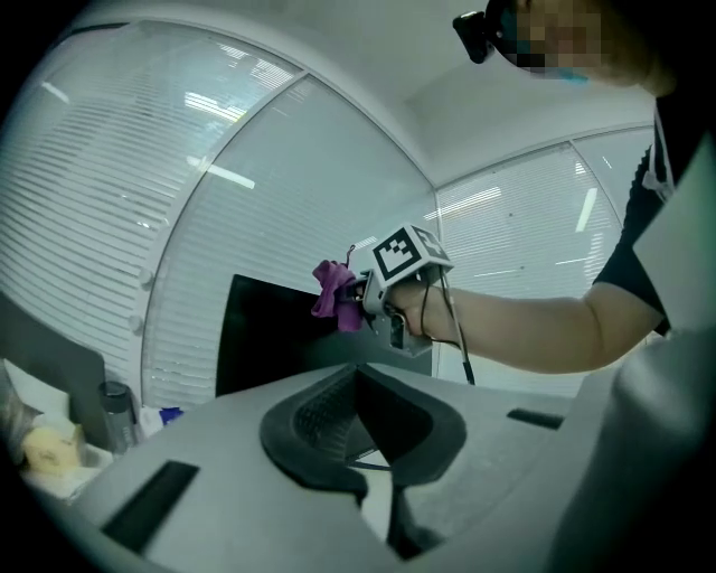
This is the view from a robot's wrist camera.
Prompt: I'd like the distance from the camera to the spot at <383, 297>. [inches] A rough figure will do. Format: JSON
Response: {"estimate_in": 8}

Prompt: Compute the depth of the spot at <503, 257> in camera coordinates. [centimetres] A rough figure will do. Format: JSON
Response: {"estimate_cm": 85}

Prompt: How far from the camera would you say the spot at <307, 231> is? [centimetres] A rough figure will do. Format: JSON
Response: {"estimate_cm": 50}

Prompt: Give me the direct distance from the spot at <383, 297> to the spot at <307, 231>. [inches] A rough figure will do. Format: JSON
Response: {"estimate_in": 16}

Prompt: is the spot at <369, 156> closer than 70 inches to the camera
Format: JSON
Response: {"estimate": true}

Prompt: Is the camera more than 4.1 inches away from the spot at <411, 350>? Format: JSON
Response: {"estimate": true}

